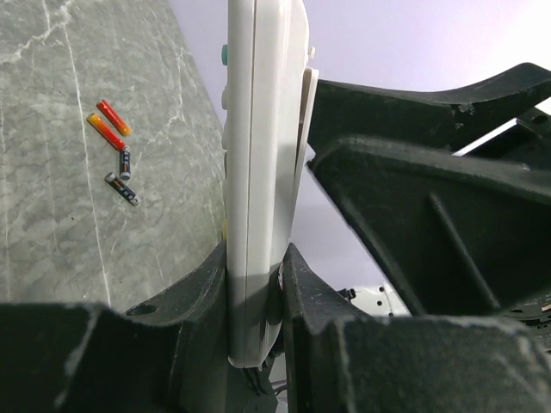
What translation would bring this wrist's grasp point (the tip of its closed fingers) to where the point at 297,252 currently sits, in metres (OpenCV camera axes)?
(0.015, -0.001, -0.020)

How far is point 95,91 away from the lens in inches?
14.37

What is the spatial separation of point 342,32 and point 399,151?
697 millimetres

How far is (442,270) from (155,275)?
297 millimetres

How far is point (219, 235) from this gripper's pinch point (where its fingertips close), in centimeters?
38.3

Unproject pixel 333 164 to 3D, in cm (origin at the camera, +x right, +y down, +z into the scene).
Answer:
(1.6, -1.2, 9.0)

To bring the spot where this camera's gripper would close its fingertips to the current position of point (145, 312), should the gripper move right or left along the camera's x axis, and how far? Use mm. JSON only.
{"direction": "left", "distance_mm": 22}

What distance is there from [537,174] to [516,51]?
717 millimetres

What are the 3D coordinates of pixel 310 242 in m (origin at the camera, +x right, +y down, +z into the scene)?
(0.084, 0.078, 0.786)

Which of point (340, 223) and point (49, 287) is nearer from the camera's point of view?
point (49, 287)

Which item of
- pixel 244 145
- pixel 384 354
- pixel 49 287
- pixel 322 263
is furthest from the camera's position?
pixel 322 263

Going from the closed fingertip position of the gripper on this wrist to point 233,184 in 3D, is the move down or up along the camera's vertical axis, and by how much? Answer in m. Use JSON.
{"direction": "up", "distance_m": 0.024}

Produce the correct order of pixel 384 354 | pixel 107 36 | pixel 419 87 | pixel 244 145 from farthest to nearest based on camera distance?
1. pixel 419 87
2. pixel 107 36
3. pixel 244 145
4. pixel 384 354

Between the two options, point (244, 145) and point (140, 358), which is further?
point (244, 145)

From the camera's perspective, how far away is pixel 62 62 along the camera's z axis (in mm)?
334

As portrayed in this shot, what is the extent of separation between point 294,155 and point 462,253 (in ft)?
0.216

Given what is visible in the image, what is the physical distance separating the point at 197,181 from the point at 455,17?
58.3cm

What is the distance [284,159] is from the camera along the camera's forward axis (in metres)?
0.096

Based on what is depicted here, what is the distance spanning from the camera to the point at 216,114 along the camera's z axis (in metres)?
0.737

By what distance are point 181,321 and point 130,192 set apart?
31.3cm

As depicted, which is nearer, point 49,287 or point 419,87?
point 49,287

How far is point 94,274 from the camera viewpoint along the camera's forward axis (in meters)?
0.277

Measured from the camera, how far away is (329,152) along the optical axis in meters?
0.088

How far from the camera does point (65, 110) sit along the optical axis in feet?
1.029

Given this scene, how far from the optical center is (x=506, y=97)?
138 millimetres

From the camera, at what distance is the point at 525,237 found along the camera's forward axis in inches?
4.37

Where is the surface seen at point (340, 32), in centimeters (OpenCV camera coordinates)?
(13.6, -36.3, 68.8)
